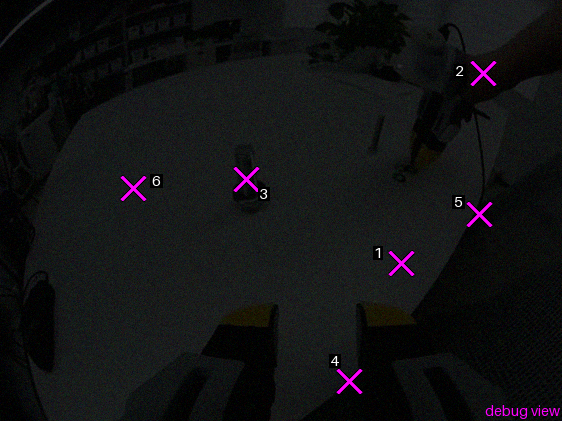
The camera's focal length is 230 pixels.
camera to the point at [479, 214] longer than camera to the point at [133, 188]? No.
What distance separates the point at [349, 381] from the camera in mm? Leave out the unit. 123
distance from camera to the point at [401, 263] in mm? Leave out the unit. 190
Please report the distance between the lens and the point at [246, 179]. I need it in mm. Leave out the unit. 220
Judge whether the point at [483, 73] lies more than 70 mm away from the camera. Yes.
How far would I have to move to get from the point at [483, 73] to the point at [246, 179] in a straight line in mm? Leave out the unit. 302
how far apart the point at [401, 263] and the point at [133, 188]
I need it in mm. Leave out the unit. 349
